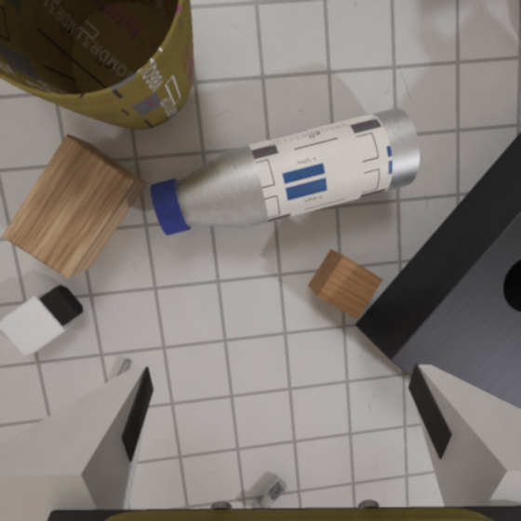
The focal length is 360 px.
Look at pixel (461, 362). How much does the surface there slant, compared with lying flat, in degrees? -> 0 deg.
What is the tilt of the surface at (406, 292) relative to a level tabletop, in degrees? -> 90 deg.
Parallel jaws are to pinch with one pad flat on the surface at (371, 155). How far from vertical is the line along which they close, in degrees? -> 2 deg.
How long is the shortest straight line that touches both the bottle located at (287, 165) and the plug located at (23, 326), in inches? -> 3 inches.
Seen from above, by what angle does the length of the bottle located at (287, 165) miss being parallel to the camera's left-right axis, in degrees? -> 14 deg.
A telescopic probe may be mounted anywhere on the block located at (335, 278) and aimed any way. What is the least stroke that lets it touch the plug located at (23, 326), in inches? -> 6 inches.
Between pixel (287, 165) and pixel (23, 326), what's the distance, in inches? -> 7 inches.
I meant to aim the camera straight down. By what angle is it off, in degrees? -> 10 deg.
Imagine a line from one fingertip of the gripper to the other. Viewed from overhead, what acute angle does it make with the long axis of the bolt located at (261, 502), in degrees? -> 49 deg.
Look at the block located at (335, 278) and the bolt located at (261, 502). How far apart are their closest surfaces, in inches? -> 5 inches.
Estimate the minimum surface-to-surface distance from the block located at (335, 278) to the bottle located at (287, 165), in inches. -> 1 inch.
